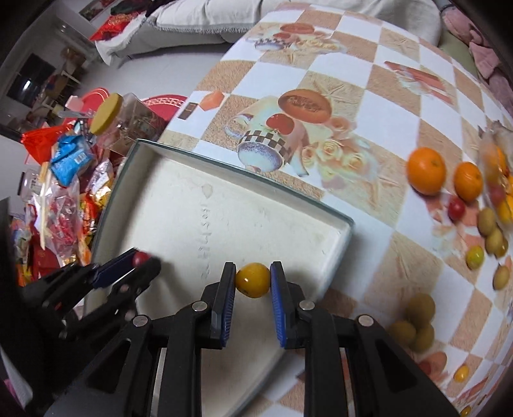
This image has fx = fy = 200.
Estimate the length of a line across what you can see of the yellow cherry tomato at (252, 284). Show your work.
Actual span ≈ 2.2 cm
Edges: (252, 262), (252, 298)
Apparent span = 298 - 262 = 36 px
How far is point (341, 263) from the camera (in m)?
0.138
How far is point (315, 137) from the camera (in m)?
0.158
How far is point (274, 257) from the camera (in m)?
0.149
